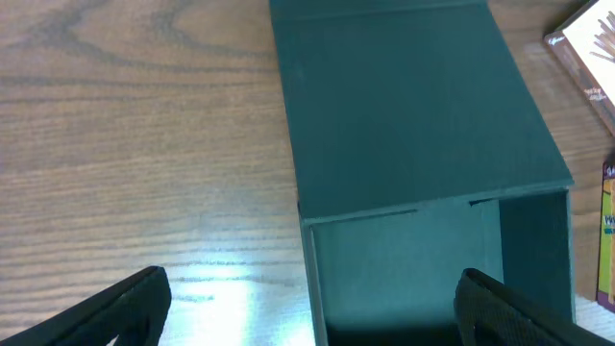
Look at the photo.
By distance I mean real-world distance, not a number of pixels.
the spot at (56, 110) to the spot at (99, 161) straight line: 56 millimeters
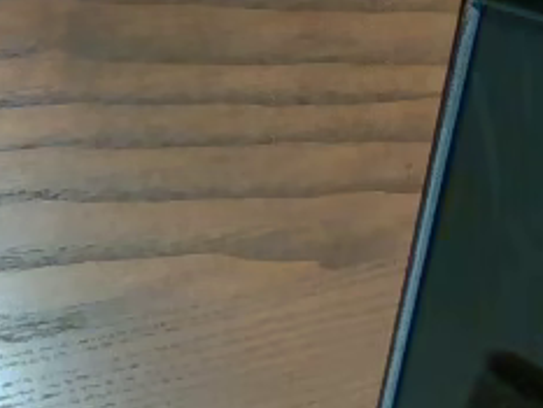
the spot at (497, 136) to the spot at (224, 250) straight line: 69 millimeters
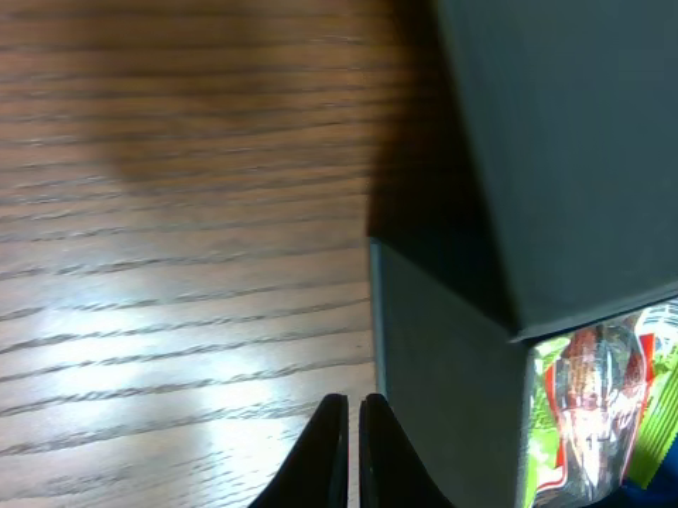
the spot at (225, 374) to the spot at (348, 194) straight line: 77 millimeters
